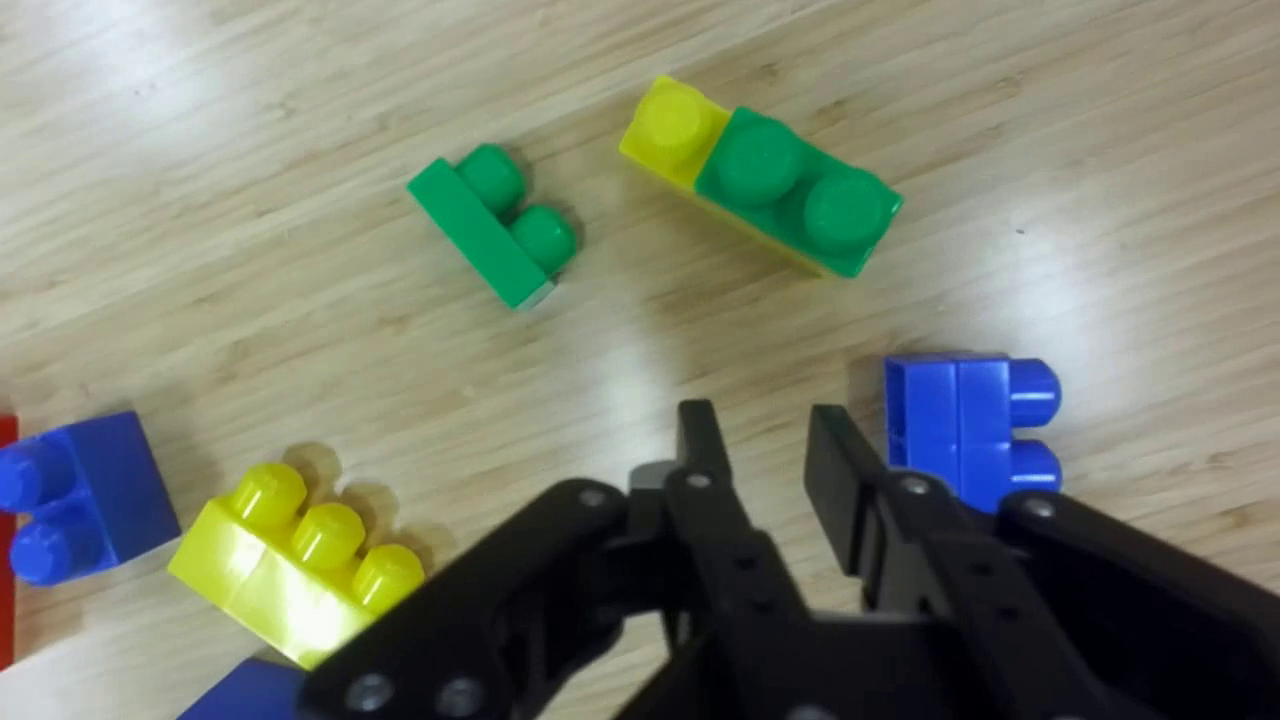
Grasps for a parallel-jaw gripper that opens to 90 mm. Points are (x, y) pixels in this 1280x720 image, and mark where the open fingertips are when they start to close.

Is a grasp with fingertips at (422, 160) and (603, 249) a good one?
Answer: Yes

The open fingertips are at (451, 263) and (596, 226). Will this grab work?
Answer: Yes

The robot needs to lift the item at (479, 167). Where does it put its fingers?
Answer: [[459, 271], [563, 175]]

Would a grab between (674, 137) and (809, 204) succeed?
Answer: No

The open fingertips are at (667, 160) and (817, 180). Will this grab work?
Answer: No

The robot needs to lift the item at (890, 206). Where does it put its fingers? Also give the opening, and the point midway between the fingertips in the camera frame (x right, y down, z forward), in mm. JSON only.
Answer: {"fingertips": [[712, 242], [794, 107]], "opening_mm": 54, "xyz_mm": [40, -66, 259]}

